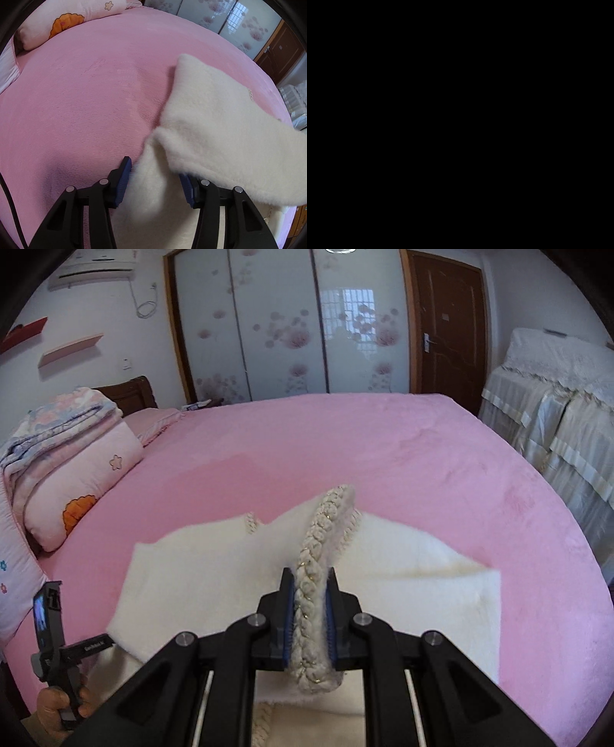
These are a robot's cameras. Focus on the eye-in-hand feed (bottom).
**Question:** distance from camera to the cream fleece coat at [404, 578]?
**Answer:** 0.289 metres

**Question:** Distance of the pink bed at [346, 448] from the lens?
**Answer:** 0.642 metres

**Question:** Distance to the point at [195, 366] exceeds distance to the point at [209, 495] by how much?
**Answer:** 1.268 metres

